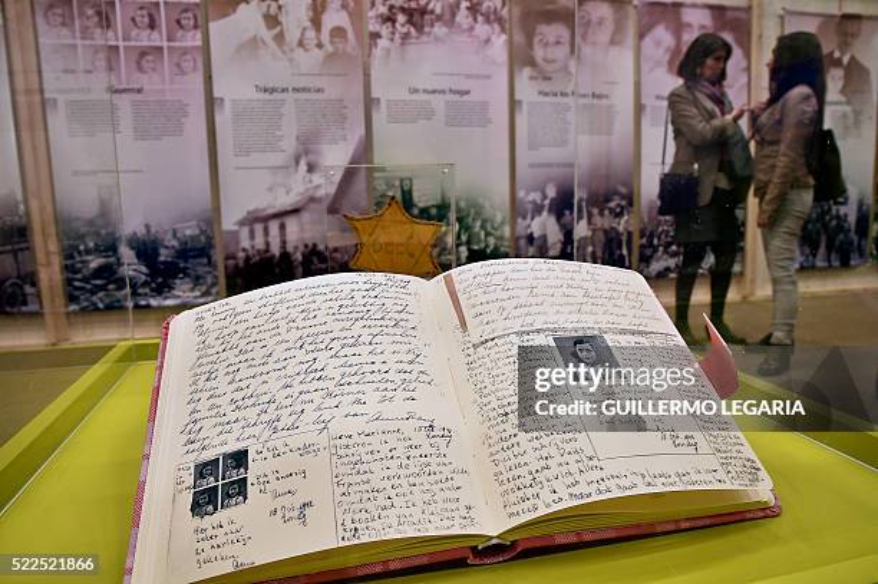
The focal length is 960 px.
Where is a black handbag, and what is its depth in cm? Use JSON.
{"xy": [676, 185], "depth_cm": 496.8}
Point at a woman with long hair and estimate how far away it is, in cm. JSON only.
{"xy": [786, 172], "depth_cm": 460.6}
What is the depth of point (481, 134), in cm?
429.5
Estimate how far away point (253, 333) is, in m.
2.443
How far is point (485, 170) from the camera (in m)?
4.208
